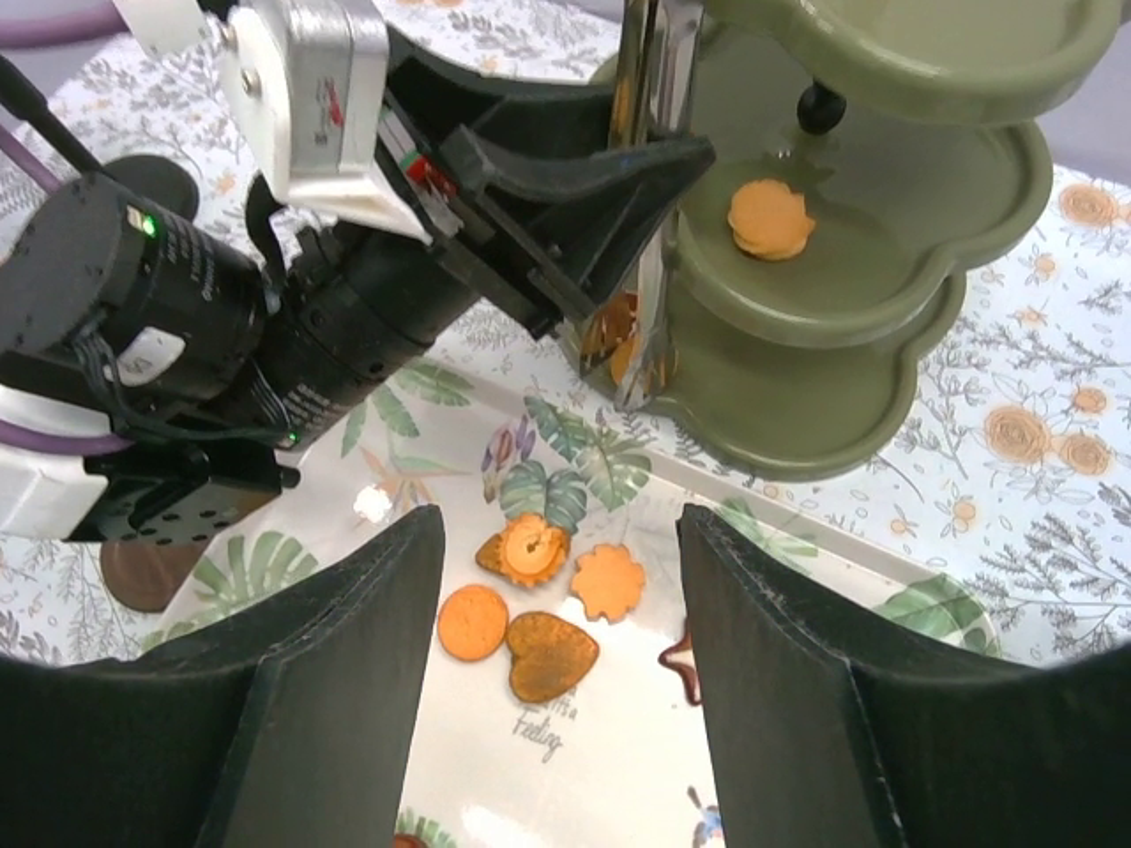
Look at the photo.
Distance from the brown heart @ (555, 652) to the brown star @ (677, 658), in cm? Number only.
7
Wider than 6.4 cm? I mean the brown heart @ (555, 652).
No.
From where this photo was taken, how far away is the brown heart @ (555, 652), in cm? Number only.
39
